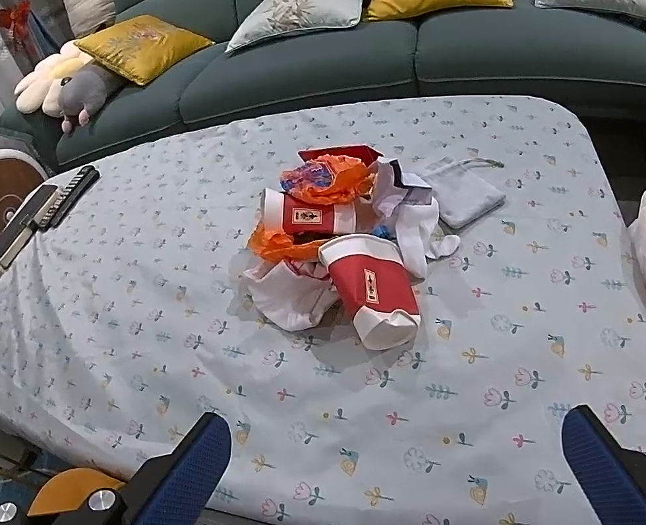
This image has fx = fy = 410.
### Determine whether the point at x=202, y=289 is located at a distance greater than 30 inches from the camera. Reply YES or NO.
NO

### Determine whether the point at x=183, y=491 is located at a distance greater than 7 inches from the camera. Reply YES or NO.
NO

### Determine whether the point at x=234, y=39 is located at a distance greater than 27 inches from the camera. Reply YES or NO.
YES

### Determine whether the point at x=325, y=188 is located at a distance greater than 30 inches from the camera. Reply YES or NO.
NO

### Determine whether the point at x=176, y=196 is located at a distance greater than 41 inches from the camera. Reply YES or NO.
NO

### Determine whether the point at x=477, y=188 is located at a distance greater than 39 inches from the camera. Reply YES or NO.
NO

